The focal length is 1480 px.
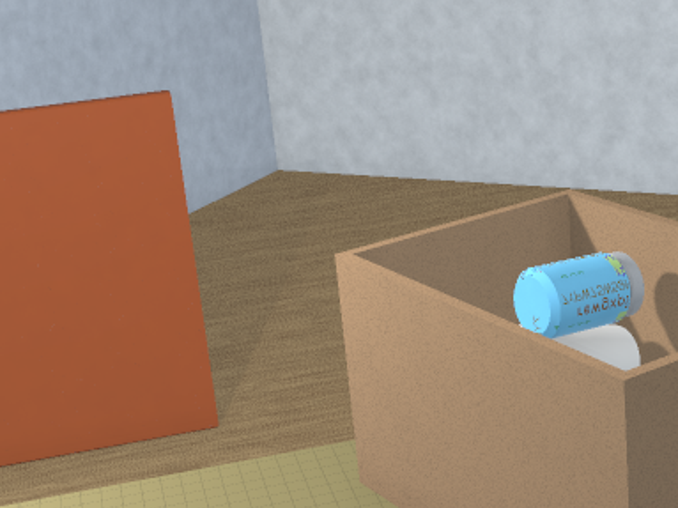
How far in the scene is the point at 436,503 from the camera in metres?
1.23

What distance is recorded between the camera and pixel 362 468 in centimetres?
134.0

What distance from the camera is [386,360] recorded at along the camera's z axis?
4.093 feet

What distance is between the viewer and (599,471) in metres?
1.01

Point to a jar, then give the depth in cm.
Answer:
(577, 294), 121.9 cm

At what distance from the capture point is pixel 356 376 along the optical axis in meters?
1.30

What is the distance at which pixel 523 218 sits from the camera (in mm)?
1366

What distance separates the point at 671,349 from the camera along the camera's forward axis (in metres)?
1.31
